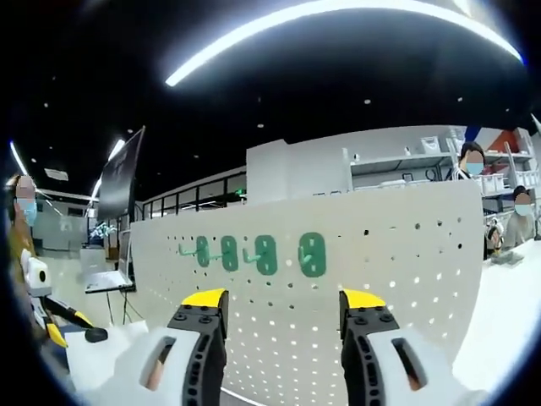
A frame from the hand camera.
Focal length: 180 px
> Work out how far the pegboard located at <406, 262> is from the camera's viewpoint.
0.13 m from the camera.
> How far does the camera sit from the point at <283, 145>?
About 2.92 m from the camera.
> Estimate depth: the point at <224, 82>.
Close to 1.68 m.
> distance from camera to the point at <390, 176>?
The point at <390, 176> sits about 2.21 m away.
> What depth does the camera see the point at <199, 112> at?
It's roughly 2.11 m from the lens.
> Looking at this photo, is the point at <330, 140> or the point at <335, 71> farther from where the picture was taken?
The farther one is the point at <330, 140>.
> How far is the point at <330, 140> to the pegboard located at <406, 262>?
It's about 2.90 m.
